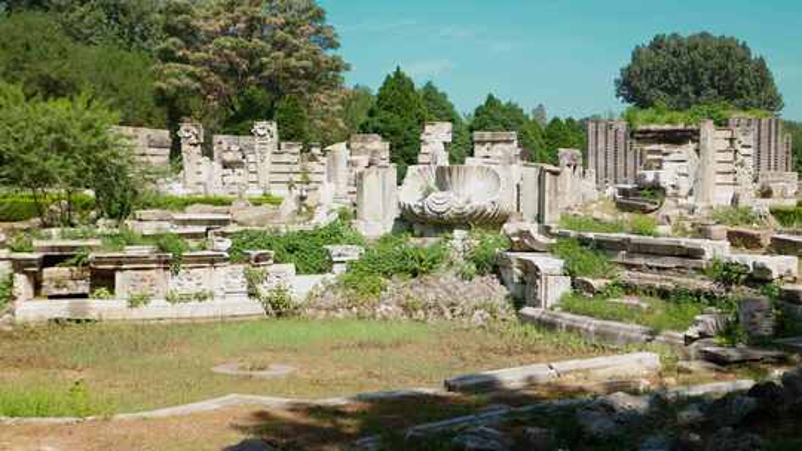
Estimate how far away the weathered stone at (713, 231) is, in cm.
1169.5
